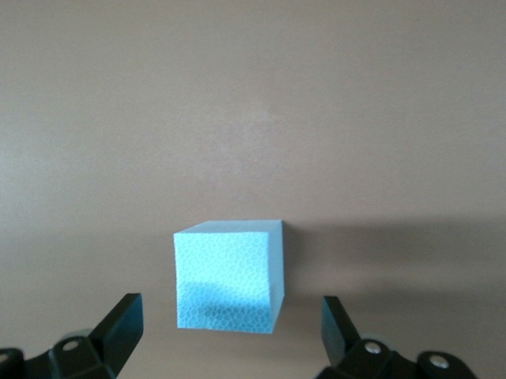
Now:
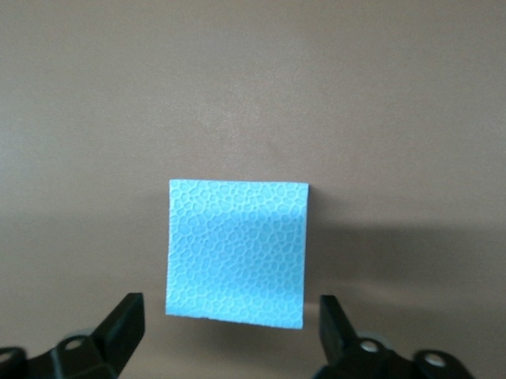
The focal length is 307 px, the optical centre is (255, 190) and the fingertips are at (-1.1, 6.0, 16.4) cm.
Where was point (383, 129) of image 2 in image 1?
[336, 174]
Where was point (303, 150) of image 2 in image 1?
[276, 194]
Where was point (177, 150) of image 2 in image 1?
[179, 198]
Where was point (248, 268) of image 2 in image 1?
[232, 292]
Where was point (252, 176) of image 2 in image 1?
[239, 216]
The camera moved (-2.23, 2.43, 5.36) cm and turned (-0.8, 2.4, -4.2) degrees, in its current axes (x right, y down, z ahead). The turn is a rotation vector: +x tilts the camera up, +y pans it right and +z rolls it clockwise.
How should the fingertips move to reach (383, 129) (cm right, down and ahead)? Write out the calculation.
Match in image 1: (336, 174)
Lens distortion: small
Corrected for the turn = (336, 174) rotated by (0.8, -2.4, 4.2) degrees = (324, 175)
Parallax in x = 324 - 383 = -59 px
Pixels from centre = 324 - 255 = 69 px
Depth = (focal length * move right - pixels from centre * move ahead) / parallax = (307 * (-2.23) - 69 * 5.36) / (-59) = (-684.61 - 369.84) / (-59) = -1054.45 / (-59) = 17.9 cm
Right of the camera = (x - centre x) * depth / focal length = (383 - 255) * 17.9 / 307 = 7.5 cm
Down from the camera = (y - centre y) * depth / focal length = (129 - 190) * 17.9 / 307 = -3.6 cm
From the fingertips = (right, down, depth) - fingertips = (7.5, -3.6, 17.9) - (-1.1, 6.0, 16.4) = (8.6, -9.6, 1.5) cm
Is that point where the fingertips would close? no
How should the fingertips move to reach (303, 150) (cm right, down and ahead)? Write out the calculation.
Match in image 1: (276, 194)
Lens distortion: small
Corrected for the turn = (276, 194) rotated by (0.8, -2.4, 4.2) degrees = (263, 191)
Parallax in y = 191 - 150 = 41 px
Pixels from centre = 191 - 190 = 1 px
Depth = (focal length * move down - pixels from centre * move ahead) / parallax = (307 * 2.43 - 1 * 5.36) / 41 = (746.01 - 5.36) / 41 = 740.65 / 41 = 18.1 cm
Right of the camera = (x - centre x) * depth / focal length = (303 - 255) * 18.1 / 307 = 2.8 cm
Down from the camera = (y - centre y) * depth / focal length = (150 - 190) * 18.1 / 307 = -2.4 cm
From the fingertips = (right, down, depth) - fingertips = (2.8, -2.4, 18.1) - (-1.1, 6.0, 16.4) = (3.9, -8.4, 1.7) cm
Is that point where the fingertips would close? no
